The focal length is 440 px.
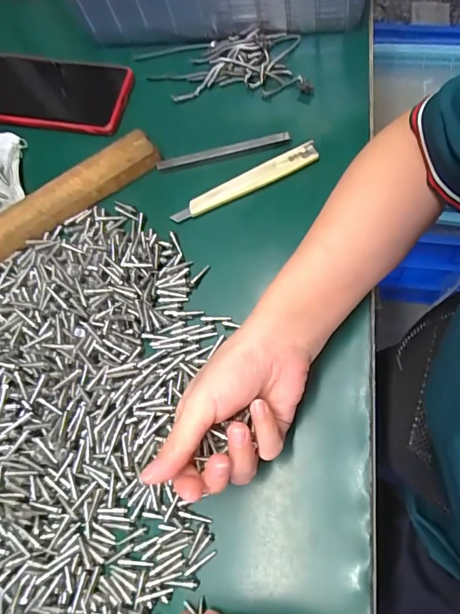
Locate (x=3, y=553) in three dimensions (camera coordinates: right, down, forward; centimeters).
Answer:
(-15.5, 17.5, 31.8)

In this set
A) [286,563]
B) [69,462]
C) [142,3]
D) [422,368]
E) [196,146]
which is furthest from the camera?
[196,146]

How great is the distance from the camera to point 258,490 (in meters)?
0.308

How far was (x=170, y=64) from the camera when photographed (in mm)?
468

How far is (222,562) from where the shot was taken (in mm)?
296

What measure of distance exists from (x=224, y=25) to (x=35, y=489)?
1.469 feet

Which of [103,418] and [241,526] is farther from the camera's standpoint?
[103,418]

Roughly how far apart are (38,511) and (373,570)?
240 millimetres

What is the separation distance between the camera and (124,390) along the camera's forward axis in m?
0.353

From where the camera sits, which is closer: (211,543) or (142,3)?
(211,543)

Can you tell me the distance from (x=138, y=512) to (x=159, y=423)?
6.5 centimetres

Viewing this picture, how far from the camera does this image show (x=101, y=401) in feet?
1.167

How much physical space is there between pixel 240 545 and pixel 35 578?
141mm

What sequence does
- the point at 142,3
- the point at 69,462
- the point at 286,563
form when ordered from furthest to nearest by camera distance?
1. the point at 142,3
2. the point at 69,462
3. the point at 286,563

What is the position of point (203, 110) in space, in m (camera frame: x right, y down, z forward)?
(-0.021, -0.194, 0.472)

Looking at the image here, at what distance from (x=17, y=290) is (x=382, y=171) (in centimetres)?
30.6

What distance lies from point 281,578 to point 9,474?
0.210 m

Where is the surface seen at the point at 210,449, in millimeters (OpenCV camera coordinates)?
(-10, 94, 281)

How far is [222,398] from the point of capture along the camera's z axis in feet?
0.860

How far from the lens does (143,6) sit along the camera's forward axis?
442 millimetres

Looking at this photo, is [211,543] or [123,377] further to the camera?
[123,377]

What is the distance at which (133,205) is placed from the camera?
0.420m

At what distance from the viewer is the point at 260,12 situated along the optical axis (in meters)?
0.440
